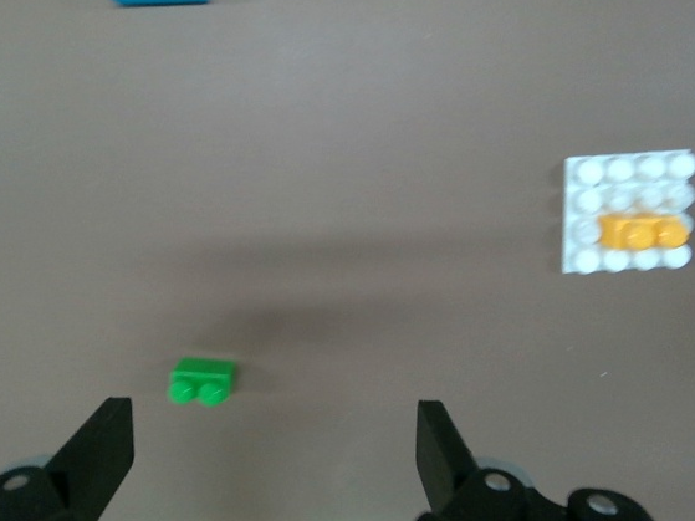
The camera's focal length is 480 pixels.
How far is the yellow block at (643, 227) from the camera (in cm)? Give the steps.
Physical size ≈ 3.6 cm
Edges: (643, 214), (643, 249)
Size in the image = 249 − 214 = 35 px
Distance = focal length × physical size ÷ size in the image = 480 × 3.6 ÷ 35 = 49.4 cm
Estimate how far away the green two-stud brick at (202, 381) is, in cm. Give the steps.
Physical size ≈ 6.6 cm
Edges: (170, 379), (231, 384)
Size in the image = √((231 − 170)² + (384 − 379)²) = 61 px
Distance = focal length × physical size ÷ size in the image = 480 × 6.6 ÷ 61 = 51.9 cm
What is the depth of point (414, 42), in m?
0.49
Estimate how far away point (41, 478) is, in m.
0.11
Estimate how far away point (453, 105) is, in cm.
50.6
